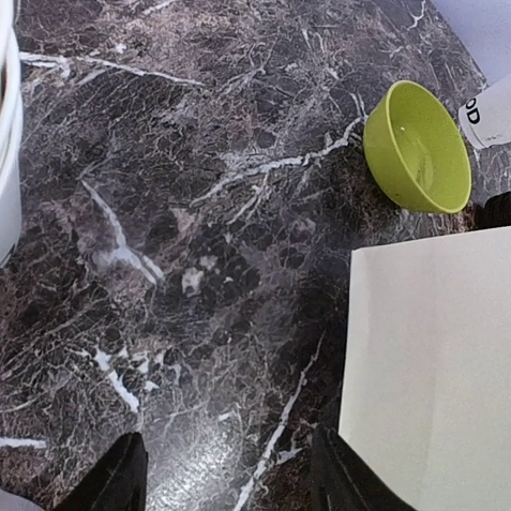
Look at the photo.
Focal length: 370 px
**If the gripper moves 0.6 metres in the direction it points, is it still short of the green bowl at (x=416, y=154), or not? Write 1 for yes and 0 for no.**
0

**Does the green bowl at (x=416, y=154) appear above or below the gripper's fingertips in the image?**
Above

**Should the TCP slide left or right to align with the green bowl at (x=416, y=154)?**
Right

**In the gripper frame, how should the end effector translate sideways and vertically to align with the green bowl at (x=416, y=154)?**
0.173 metres right; 0.051 metres up

